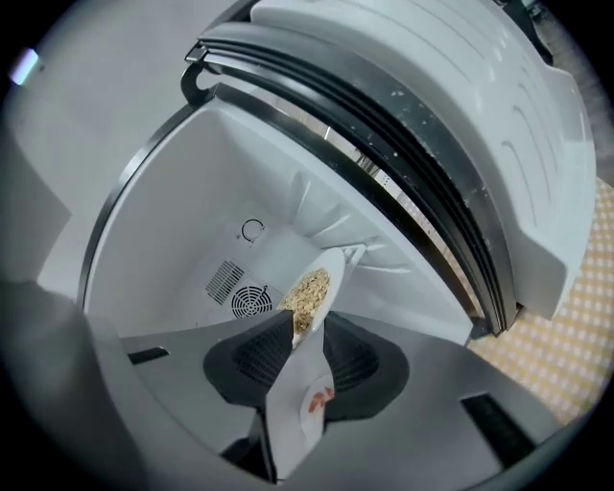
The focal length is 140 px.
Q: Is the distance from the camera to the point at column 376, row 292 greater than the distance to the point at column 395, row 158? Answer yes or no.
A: yes
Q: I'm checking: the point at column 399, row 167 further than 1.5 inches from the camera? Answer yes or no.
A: yes
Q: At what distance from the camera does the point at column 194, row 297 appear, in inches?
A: 9.6 inches
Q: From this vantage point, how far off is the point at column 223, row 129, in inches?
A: 4.0 inches
